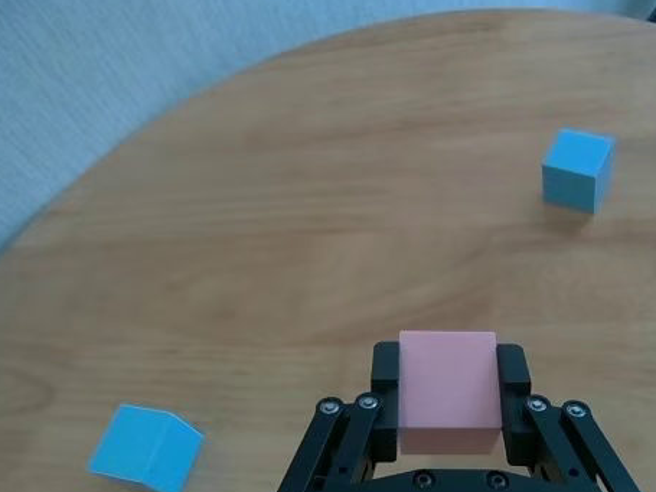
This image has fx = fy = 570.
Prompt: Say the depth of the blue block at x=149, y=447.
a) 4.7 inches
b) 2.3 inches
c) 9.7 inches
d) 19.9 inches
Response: c

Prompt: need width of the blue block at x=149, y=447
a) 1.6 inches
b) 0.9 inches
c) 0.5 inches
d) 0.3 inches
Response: a

